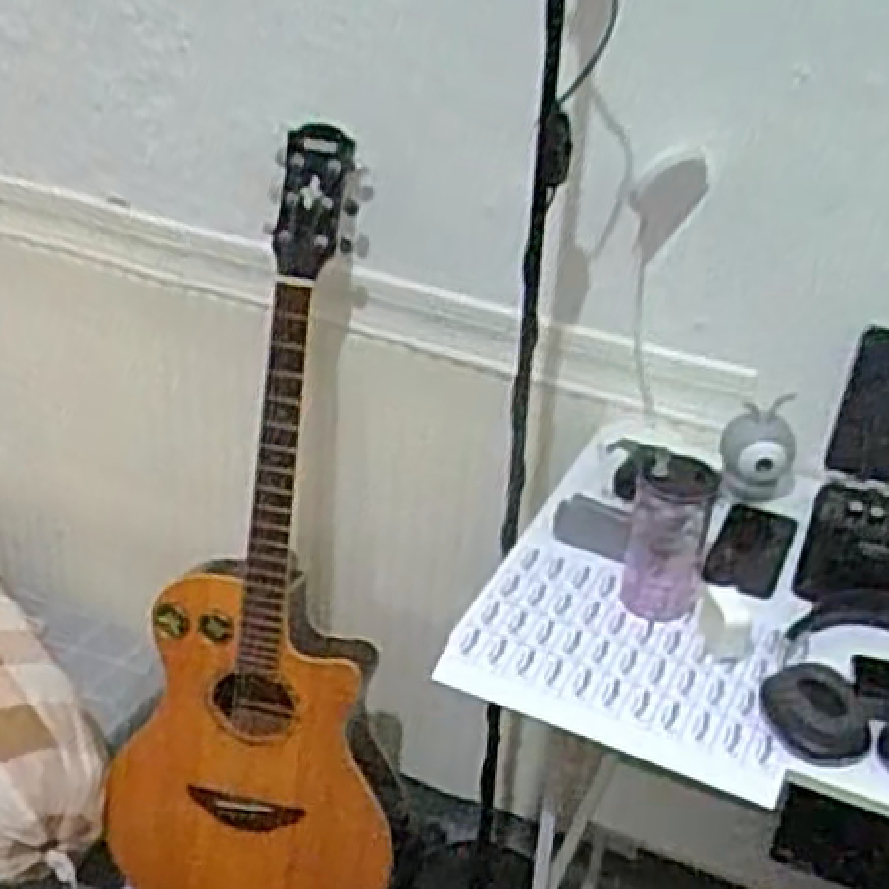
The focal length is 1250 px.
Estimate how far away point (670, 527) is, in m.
1.07
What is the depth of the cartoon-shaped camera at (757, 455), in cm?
126.9
